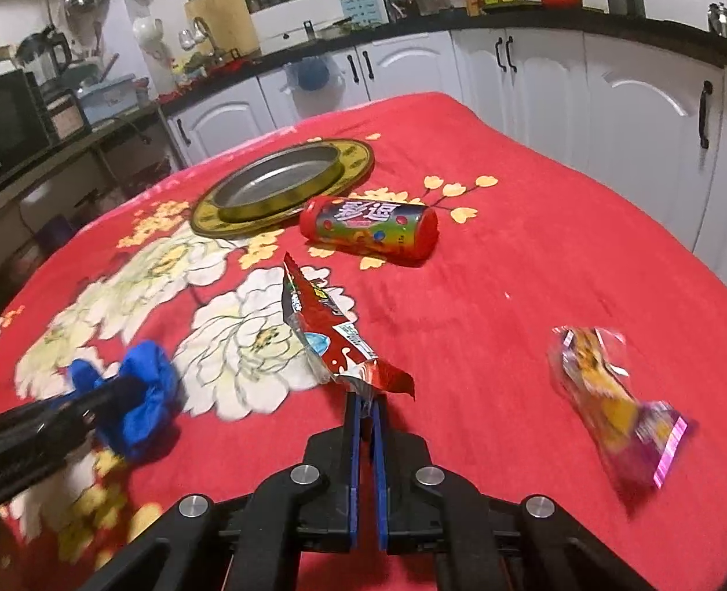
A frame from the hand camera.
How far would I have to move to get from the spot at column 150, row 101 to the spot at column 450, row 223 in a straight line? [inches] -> 65 inches.
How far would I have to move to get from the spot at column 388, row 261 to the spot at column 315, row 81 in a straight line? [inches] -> 52 inches.
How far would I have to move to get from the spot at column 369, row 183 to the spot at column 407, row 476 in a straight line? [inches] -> 10 inches.
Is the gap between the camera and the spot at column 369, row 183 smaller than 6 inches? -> No.
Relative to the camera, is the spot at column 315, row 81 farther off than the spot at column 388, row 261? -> Yes.
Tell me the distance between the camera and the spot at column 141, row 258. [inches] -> 12 inches.
